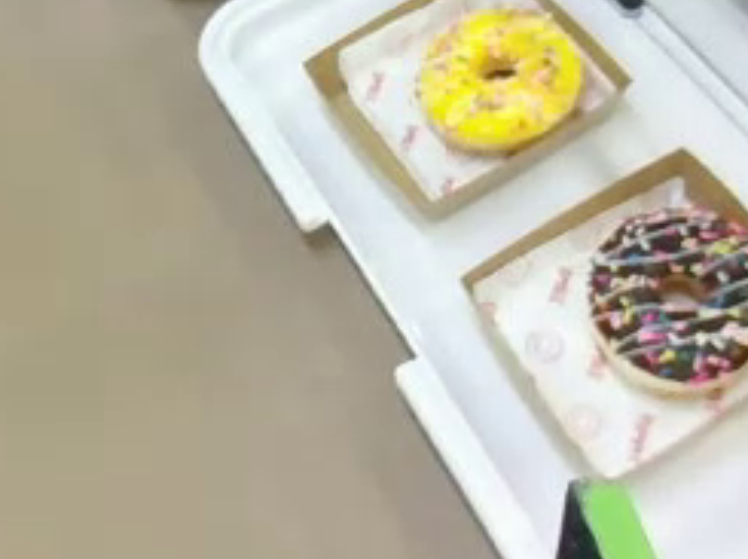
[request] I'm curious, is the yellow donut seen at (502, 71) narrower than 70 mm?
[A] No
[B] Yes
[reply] [A]
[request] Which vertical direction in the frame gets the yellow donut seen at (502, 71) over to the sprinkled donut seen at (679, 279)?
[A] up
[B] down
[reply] [B]
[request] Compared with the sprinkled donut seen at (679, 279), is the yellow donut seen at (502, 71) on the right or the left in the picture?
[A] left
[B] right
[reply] [A]
